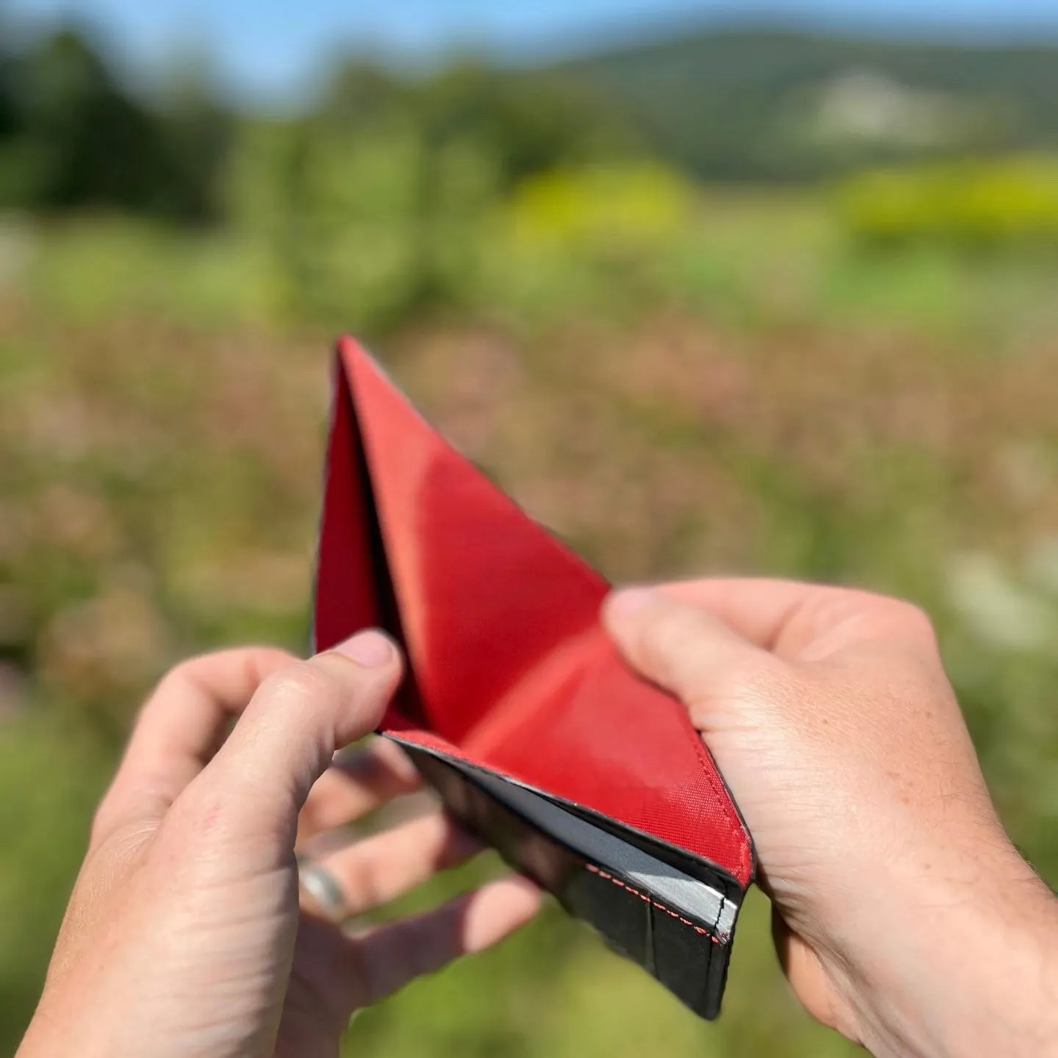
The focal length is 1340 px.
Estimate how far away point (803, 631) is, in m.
0.33
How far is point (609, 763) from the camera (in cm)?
28.7
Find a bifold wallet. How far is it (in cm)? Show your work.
Position in the image: (526, 693)
Opposite edges: (335, 365), (722, 995)
Size in the image = sqrt((722 - 335)**2 + (995 - 365)**2) = 739 px
Real size ~ 17.0 cm
Depth = focal length * real size / size in the image = 1340 * 17.0 / 739 = 30.8 cm
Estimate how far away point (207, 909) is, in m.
0.25
